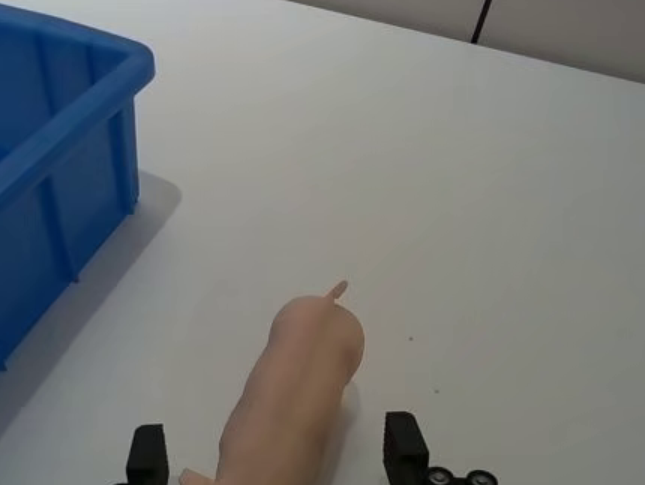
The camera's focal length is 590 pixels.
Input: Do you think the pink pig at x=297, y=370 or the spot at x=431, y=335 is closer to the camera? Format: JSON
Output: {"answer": "pink pig at x=297, y=370"}
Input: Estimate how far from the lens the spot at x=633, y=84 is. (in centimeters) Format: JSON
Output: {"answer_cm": 43.1}
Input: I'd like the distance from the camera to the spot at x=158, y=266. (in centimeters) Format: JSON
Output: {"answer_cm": 24.3}
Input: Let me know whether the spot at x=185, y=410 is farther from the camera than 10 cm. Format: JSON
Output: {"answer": true}
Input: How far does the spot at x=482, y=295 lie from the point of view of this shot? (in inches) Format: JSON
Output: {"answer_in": 10.3}
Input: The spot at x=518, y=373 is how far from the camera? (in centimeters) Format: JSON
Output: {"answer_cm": 23.2}
